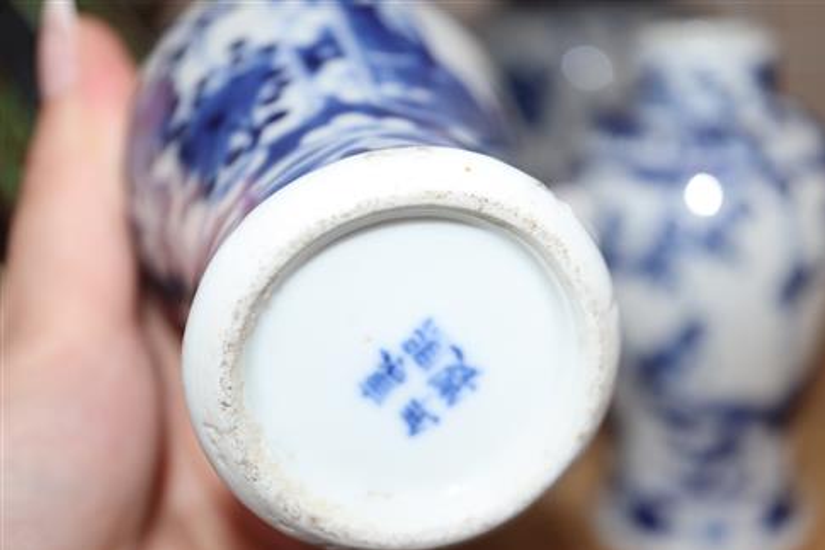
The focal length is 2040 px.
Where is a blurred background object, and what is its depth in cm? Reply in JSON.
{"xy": [715, 293], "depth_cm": 54.2}
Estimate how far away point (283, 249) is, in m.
0.362
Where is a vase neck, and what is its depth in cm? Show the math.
Position in the image: (706, 70)
Endpoints: (638, 70), (776, 68)
Size in the image = √((776 - 638)² + (70 - 68)²) = 138 px
Actual size ≈ 3.8 cm
Distance = focal length · actual size / size in the image = 2040 · 3.8 / 138 = 56.2 cm
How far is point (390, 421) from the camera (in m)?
0.386
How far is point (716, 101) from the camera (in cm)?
56.0
